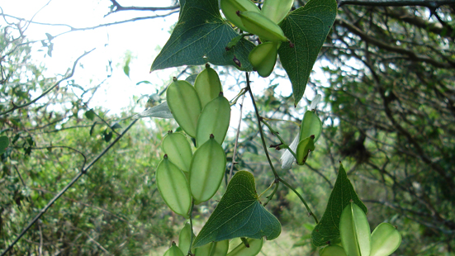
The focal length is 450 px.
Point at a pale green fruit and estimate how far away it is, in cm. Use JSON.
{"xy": [206, 170], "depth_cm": 16.1}
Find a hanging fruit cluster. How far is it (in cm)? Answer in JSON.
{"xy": [196, 186], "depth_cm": 16.3}
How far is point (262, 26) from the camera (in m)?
0.15
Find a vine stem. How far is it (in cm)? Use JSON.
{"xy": [267, 154], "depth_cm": 17.0}
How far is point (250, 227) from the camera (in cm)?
16.6
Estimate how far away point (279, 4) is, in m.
0.17
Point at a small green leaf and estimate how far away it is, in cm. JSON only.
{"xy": [305, 39], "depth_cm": 18.1}
